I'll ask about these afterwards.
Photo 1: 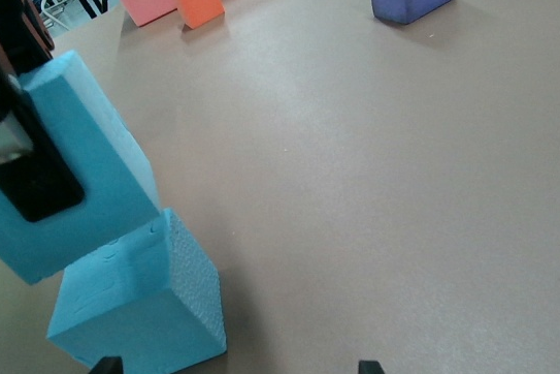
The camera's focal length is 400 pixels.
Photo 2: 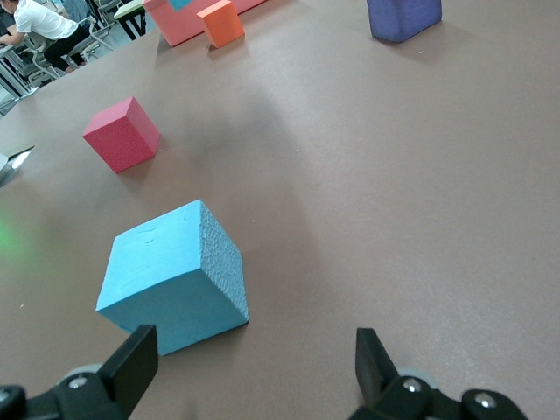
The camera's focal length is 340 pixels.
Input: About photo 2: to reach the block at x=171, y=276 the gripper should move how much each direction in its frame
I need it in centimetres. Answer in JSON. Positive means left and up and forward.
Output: {"left_cm": 4.5, "up_cm": 2.6, "forward_cm": 1.0}
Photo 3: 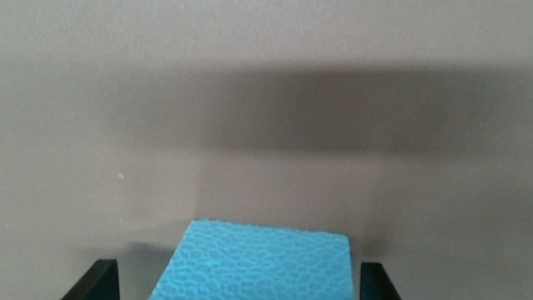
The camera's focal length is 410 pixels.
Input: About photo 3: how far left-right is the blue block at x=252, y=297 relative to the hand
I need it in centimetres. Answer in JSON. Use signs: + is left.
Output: {"left_cm": -0.5}
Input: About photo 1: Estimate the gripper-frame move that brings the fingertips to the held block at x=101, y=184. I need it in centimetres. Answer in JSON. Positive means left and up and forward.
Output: {"left_cm": 5.1, "up_cm": 7.5, "forward_cm": -1.1}
